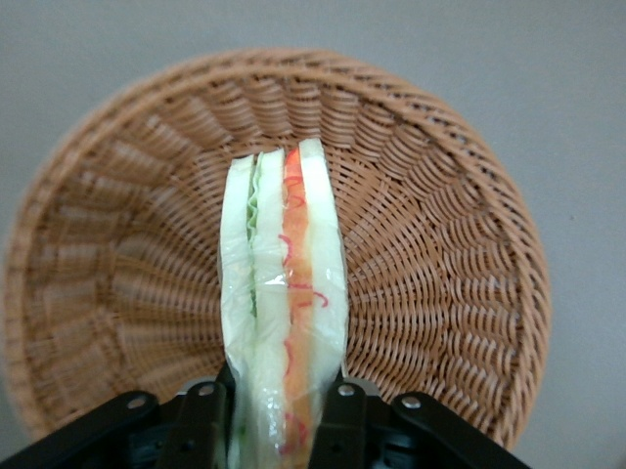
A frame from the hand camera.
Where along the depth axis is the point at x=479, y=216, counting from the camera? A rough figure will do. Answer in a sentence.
The distance between the lens and the point at x=479, y=216 is 205 millimetres.
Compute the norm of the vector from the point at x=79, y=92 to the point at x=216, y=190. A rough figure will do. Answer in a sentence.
Taking depth into account, the point at x=79, y=92 and the point at x=216, y=190 are 108 millimetres apart.
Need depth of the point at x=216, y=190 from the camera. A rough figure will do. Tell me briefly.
The point at x=216, y=190 sits 231 millimetres from the camera.
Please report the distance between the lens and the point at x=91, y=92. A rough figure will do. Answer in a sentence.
Along the camera's viewing axis, the point at x=91, y=92 is 237 millimetres out.
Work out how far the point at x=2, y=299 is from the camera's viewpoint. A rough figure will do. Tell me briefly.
The point at x=2, y=299 is at a depth of 195 millimetres.
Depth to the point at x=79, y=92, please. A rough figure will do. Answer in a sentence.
The distance between the camera and the point at x=79, y=92 comes out to 236 millimetres.
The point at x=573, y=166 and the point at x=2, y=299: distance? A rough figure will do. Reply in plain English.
Straight-line distance, the point at x=573, y=166 to the point at x=2, y=299: 348 millimetres.
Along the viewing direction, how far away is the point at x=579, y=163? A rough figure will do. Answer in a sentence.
The range from the camera to the point at x=579, y=163 is 251 millimetres.
